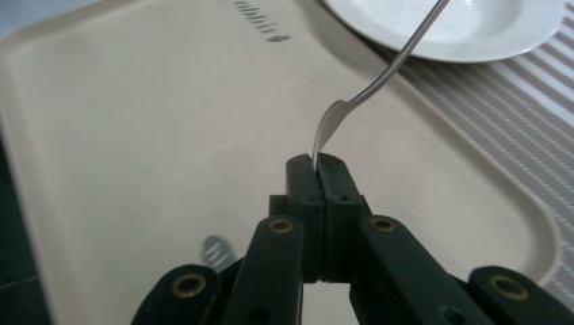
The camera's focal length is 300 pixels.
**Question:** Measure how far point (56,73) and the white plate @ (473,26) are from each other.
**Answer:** 36 cm

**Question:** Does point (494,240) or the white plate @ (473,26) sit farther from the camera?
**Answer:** the white plate @ (473,26)

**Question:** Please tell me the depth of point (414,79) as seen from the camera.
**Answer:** 25 cm

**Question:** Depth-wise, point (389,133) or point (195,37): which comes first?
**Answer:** point (389,133)

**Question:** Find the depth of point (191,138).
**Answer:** 21 cm

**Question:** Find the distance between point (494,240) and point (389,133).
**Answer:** 10 cm

